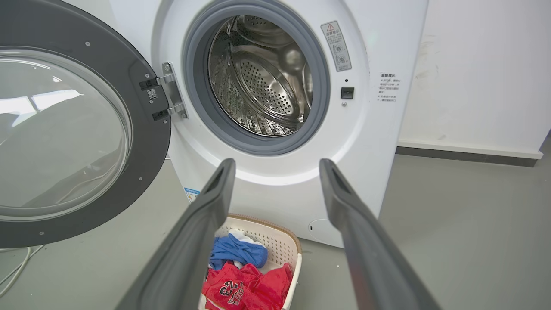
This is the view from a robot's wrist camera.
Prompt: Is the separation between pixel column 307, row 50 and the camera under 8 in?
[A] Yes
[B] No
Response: B

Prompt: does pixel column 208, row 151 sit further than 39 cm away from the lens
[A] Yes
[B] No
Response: A

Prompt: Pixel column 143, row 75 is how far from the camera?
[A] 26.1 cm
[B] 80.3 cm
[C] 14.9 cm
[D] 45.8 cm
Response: D

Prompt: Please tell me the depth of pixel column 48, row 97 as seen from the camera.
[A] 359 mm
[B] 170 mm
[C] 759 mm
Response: A

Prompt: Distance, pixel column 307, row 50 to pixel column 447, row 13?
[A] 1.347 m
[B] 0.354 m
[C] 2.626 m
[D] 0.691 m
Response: D

